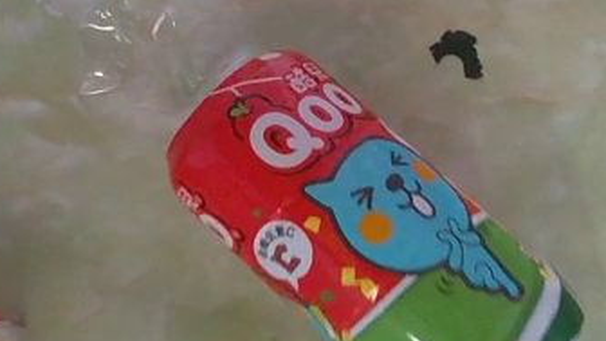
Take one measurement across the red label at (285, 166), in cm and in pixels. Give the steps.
Real span ≈ 7.6 cm
Edges: (210, 96), (409, 282)
Apparent span = √((409 − 210)² + (282 − 96)²) = 272 px
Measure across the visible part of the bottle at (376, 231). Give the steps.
Real span ≈ 5.4 cm
Edges: (303, 309), (435, 170)
Apparent span = √((435 − 303)² + (309 − 170)²) = 192 px
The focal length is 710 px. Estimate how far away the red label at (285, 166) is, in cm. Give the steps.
Depth = focal length × real span ÷ apparent span = 710 × 7.6 ÷ 272 = 19.8 cm
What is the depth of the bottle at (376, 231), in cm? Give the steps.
Depth = focal length × real span ÷ apparent span = 710 × 5.4 ÷ 192 = 20.0 cm
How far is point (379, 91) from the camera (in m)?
0.260
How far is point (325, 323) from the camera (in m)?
0.200
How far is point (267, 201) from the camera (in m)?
0.194
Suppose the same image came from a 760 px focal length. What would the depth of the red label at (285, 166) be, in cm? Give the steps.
Depth = focal length × real span ÷ apparent span = 760 × 7.6 ÷ 272 = 21.2 cm
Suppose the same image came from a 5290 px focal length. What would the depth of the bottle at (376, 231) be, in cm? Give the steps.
Depth = focal length × real span ÷ apparent span = 5290 × 5.4 ÷ 192 = 148.8 cm
